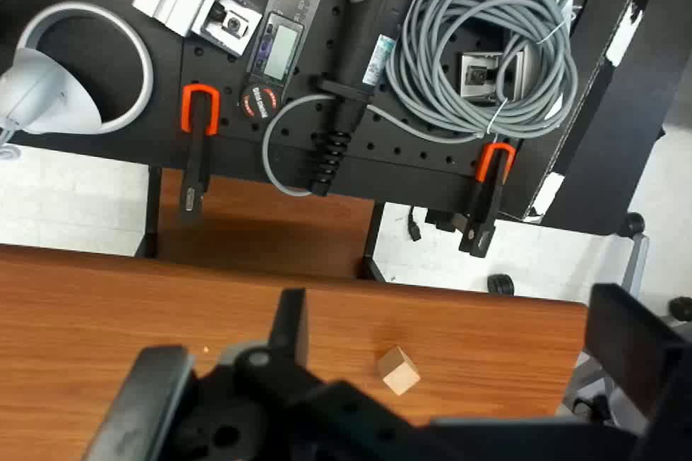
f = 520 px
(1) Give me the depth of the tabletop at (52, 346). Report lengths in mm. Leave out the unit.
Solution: 465
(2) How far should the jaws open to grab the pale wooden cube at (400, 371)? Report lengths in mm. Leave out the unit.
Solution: 42
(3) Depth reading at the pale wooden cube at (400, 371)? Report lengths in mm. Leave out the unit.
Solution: 512
